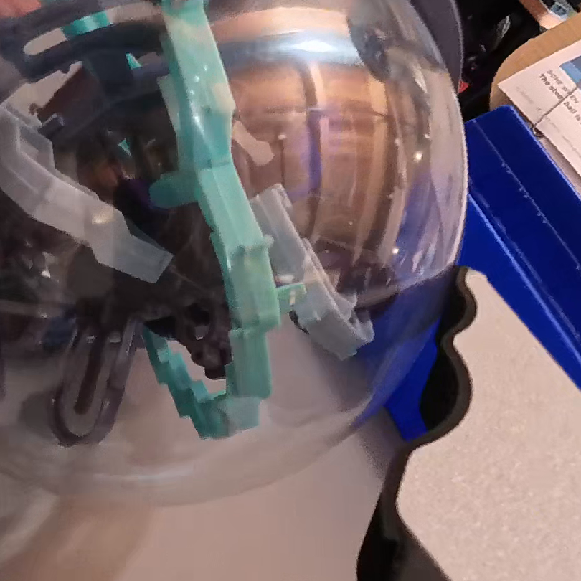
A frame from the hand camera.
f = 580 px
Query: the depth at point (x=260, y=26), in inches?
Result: I'd estimate 3.8 in.
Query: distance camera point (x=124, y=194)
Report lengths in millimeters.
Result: That's 94 mm.
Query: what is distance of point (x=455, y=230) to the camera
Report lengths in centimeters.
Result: 13.1 cm from the camera.
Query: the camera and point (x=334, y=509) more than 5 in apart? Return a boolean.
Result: true
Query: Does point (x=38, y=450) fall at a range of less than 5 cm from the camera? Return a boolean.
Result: false
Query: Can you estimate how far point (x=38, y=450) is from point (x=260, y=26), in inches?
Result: I get 3.6 in.
